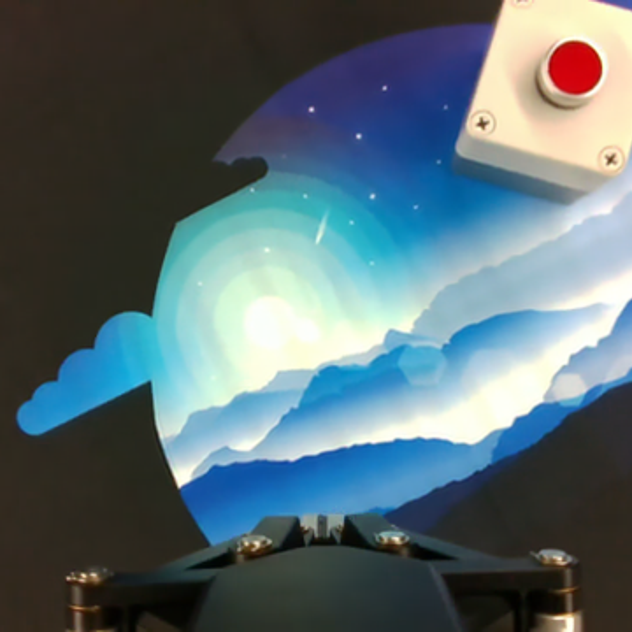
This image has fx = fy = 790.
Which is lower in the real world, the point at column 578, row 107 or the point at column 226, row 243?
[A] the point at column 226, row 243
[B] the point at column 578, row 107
A
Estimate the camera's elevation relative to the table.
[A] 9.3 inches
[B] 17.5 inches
B
